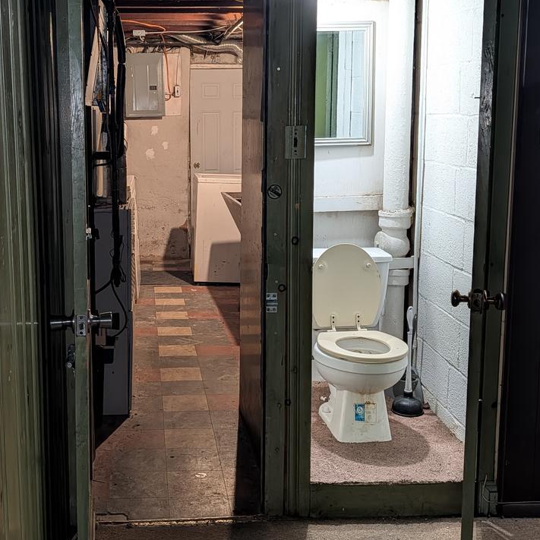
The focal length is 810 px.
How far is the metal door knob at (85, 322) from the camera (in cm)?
230.6
